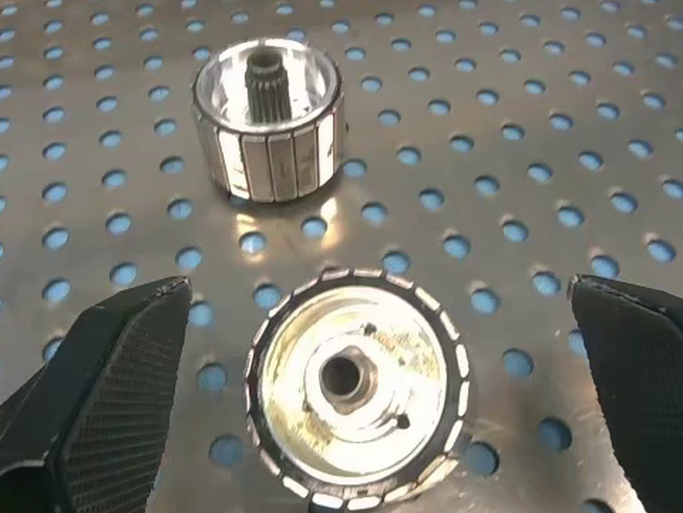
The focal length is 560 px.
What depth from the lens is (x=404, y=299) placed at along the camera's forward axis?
124mm

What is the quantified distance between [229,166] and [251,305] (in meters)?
0.04

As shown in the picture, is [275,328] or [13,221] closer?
[275,328]

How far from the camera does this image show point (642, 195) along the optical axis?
0.546 feet

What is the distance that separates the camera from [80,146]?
0.574 ft

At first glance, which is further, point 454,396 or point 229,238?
point 229,238

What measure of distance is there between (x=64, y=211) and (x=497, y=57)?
154mm

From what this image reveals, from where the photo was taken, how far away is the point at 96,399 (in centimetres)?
6.5

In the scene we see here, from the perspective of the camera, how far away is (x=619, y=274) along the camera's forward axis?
0.498 ft

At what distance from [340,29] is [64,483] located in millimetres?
193

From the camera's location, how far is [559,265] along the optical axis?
153mm

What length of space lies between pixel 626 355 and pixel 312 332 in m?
0.06

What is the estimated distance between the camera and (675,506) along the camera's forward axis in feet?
0.25

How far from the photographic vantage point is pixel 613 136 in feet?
0.59

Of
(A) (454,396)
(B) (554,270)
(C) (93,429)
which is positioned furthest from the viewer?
(B) (554,270)

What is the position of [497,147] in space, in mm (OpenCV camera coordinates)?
(48, -34, 176)

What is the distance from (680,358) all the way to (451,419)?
0.165ft

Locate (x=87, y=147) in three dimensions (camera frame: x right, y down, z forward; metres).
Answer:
(-0.081, -0.035, 0.175)

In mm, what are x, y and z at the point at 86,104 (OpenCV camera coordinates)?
(-87, -52, 186)

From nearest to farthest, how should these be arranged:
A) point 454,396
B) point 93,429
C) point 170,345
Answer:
point 93,429, point 170,345, point 454,396

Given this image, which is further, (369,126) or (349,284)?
(369,126)

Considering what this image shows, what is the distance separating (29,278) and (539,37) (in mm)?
189

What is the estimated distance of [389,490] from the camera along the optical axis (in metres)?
0.11
